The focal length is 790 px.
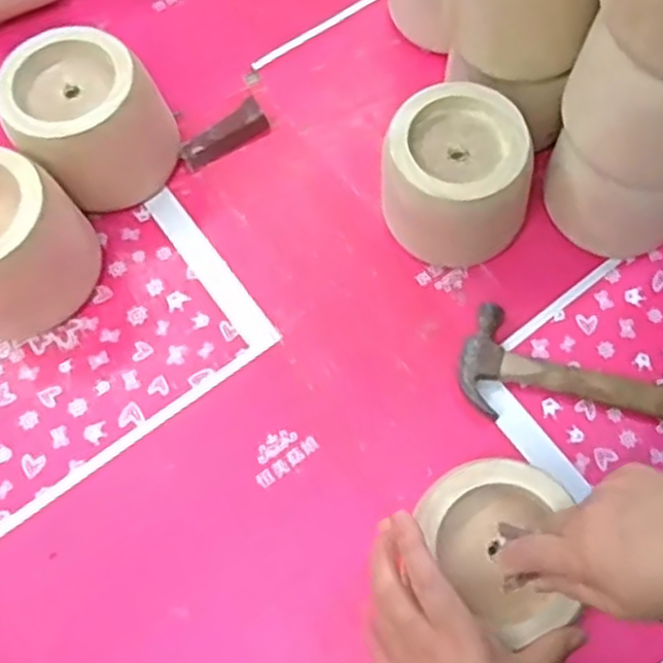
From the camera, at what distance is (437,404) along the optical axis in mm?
717

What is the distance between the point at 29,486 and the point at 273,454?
8.15 inches

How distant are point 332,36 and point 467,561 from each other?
1.912 ft

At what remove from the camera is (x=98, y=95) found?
729mm

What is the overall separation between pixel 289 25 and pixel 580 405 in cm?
52.9

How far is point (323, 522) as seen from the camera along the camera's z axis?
685 millimetres

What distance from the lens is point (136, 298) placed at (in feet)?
2.555

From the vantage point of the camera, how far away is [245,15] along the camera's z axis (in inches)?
35.23

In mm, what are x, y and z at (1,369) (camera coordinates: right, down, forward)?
(-295, 29, 768)

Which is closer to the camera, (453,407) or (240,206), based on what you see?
(453,407)

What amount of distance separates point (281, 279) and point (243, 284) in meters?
0.037

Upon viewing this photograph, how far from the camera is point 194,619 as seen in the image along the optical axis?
2.198ft

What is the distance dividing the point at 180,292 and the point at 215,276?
36mm

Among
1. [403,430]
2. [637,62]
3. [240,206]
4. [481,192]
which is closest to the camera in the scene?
[637,62]

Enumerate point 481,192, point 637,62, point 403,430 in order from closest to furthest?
point 637,62 < point 481,192 < point 403,430

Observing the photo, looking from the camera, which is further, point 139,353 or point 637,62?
point 139,353

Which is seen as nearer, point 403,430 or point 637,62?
point 637,62

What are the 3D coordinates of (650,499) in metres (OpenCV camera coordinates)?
(0.180, 0.093, 0.438)

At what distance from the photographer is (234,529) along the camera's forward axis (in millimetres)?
688

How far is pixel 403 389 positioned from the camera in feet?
2.373

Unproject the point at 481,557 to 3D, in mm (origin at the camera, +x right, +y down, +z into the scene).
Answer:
(108, 156, 564)

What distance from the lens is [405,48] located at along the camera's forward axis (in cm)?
84.7

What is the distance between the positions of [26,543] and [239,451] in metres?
0.184
